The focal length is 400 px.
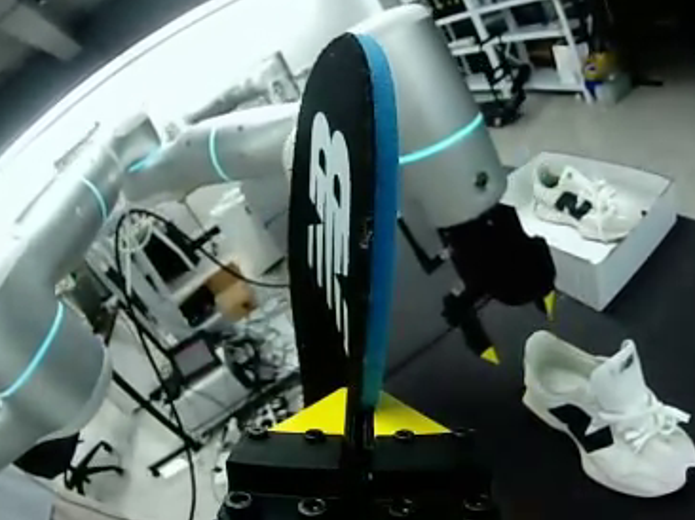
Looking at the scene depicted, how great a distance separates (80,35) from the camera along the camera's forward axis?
11.152 ft

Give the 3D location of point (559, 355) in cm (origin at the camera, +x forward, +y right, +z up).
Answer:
(47.1, 27.9, -12.9)

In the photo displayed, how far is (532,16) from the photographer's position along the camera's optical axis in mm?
3372

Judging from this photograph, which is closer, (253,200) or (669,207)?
(669,207)

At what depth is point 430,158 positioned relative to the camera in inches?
12.42

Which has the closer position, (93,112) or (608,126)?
(608,126)

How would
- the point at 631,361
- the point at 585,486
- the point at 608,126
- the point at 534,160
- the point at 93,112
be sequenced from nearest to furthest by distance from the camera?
1. the point at 631,361
2. the point at 585,486
3. the point at 534,160
4. the point at 608,126
5. the point at 93,112

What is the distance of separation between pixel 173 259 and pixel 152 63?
90.61 inches

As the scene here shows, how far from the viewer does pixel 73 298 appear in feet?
6.14

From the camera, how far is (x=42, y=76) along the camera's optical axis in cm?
337.9

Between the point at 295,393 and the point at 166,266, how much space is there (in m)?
3.04

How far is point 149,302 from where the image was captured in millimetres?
1955

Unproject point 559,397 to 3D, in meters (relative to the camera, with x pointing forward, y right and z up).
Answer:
(0.433, 0.263, -0.175)

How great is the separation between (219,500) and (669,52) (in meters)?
5.53

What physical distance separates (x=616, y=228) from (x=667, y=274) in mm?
144

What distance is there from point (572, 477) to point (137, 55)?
504.3 centimetres

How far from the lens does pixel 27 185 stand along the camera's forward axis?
366.3 centimetres

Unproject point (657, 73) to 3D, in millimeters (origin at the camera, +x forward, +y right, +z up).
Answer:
(2702, 2982, 1791)

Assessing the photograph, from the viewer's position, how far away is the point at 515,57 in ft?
12.78

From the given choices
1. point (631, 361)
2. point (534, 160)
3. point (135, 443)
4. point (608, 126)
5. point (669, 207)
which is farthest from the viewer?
point (608, 126)

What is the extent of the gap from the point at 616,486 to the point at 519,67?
4433 mm

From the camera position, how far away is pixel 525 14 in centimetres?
344.2

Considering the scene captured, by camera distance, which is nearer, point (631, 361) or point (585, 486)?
point (631, 361)
